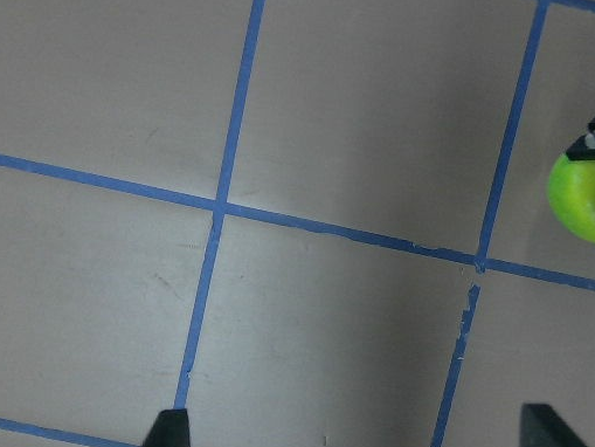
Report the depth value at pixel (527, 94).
0.471 m.
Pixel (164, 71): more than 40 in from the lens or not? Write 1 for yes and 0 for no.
0
